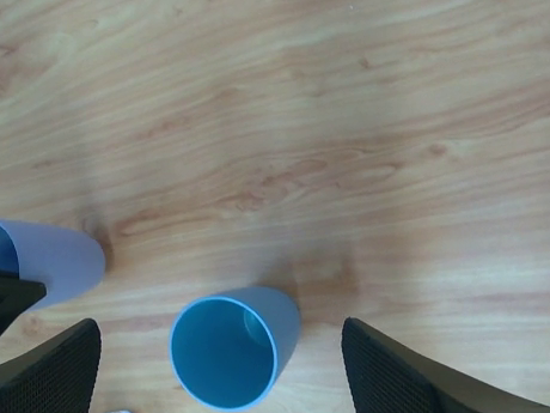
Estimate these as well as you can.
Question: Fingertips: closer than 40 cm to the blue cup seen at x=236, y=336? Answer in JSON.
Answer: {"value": true}

